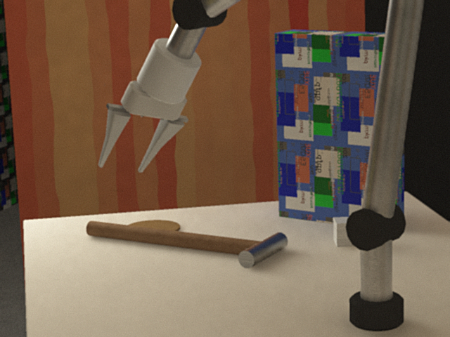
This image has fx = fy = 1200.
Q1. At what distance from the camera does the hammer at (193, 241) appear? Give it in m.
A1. The hammer at (193, 241) sits about 1.85 metres away.

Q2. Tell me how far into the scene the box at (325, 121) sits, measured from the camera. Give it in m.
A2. Approximately 1.95 metres.

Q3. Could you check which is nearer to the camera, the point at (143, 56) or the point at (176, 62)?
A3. That would be the point at (176, 62).

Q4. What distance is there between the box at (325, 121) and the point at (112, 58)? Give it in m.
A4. approx 0.57 metres

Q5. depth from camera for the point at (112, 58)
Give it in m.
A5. The depth is 2.35 metres.

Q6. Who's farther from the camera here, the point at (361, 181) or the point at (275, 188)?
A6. The point at (275, 188) is more distant.

